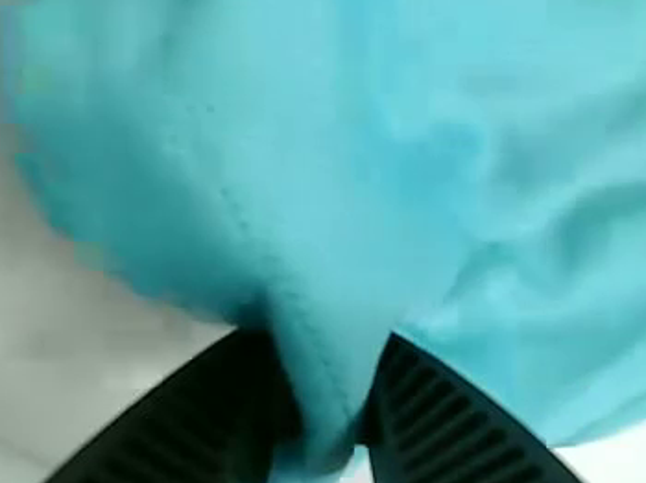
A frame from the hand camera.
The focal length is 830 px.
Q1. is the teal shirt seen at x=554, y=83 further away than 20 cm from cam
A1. No.

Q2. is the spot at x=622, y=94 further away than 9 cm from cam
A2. Yes.

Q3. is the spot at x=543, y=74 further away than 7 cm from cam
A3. Yes.

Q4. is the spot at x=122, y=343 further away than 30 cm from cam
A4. No.

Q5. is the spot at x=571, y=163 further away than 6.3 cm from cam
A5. Yes.

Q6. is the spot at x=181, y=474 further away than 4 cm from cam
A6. Yes.

